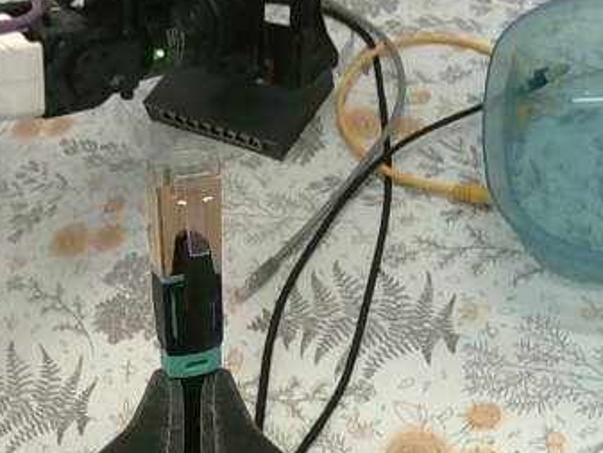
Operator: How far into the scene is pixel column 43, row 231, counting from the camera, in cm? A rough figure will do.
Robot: 65
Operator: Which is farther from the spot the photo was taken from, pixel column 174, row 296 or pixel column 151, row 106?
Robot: pixel column 151, row 106
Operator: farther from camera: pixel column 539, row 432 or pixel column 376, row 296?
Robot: pixel column 376, row 296
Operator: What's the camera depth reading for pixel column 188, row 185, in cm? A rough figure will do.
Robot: 12
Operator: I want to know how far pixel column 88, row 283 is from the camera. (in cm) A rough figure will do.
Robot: 60
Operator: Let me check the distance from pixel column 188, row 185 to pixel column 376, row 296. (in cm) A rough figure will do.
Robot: 44
